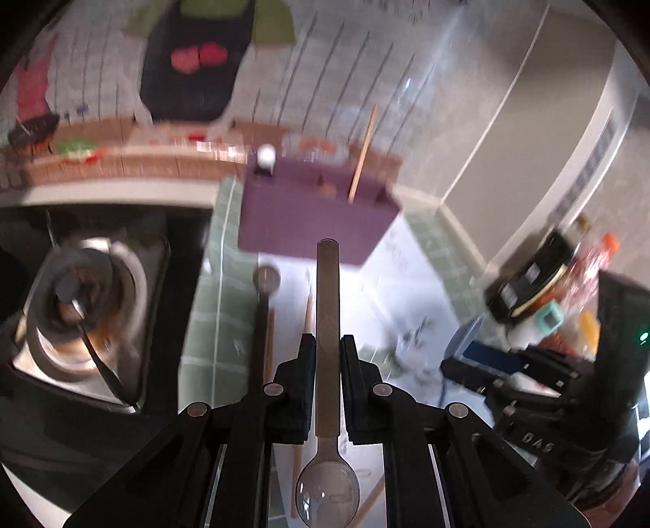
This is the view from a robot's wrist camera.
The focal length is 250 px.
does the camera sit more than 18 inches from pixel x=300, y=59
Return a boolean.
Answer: false
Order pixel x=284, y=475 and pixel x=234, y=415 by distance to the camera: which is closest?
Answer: pixel x=234, y=415
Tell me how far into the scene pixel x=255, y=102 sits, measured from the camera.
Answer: around 11.8 inches
